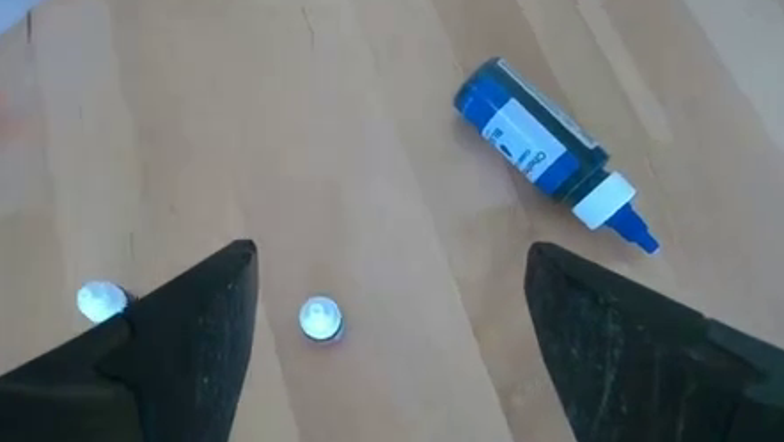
The blue-labelled bottle is, relative to the gripper in this image, on the right.
The white cap at (101, 299), as compared with the blue-labelled bottle, is found further to the left in the image.
The way the blue-labelled bottle must go, vertically in the frame, to land at the white cap at (101, 299) is down.
